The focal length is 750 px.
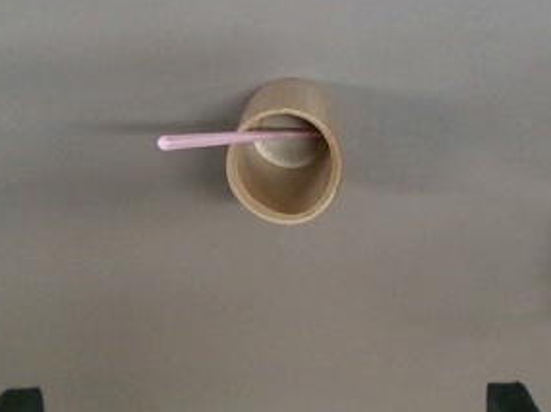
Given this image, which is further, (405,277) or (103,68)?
(405,277)

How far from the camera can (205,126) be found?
63.3 cm

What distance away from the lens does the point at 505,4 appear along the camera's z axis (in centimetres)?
58.3

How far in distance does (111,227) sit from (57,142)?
8.8 centimetres

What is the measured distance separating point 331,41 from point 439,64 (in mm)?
92

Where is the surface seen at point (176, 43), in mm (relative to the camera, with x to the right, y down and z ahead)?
(-81, -134, 610)

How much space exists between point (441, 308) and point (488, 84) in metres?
0.208

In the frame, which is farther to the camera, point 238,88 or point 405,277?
point 405,277

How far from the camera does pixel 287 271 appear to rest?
2.222 ft

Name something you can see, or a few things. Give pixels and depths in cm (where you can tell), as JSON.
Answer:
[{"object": "brown cylindrical cup", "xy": [287, 153], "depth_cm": 59.0}, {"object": "chopstick", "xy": [202, 140]}]

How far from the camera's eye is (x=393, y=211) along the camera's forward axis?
65.1 cm

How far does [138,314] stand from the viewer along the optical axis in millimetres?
701

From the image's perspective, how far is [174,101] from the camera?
0.627 metres

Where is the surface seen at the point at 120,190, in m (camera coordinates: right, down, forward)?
(-0.133, -0.015, 0.659)

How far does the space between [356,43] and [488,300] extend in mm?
262

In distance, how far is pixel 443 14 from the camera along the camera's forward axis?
0.589 meters

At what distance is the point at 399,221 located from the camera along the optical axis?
65.4 cm
